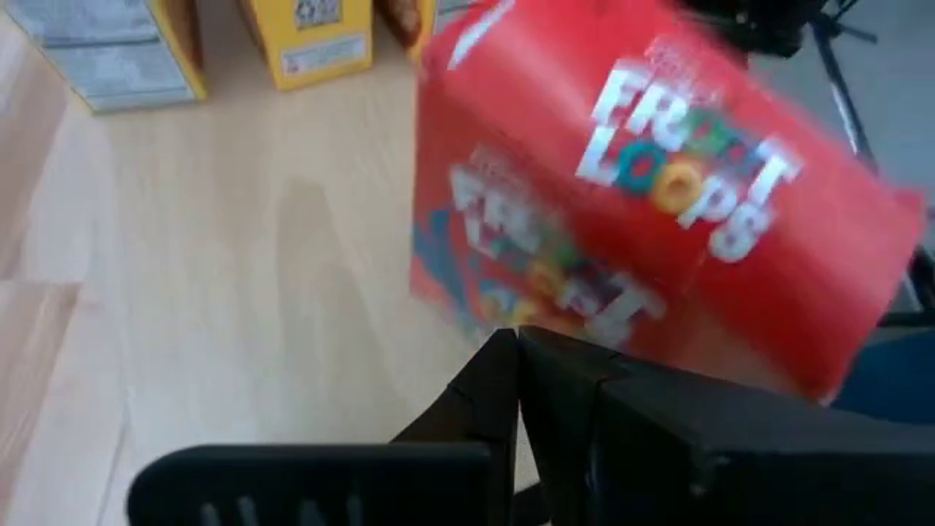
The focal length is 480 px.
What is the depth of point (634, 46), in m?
0.09
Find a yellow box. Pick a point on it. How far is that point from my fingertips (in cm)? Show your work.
Where the fingertips would meet: at (515, 349), depth ≈ 11.0 cm
Yellow box: at (313, 34), depth ≈ 18.3 cm
Forward = object depth − fingertip depth = 18.3 − 11.0 = 7.3 cm
Right of the fingertips ≈ -7.2 cm
Down from the fingertips ≈ -11.0 cm
Total distance = √(forward² + right² + down²) = √(7.3² + (-7.2)² + (-11.0)²) = 15.0 cm
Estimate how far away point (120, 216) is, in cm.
17.2
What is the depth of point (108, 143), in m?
0.18
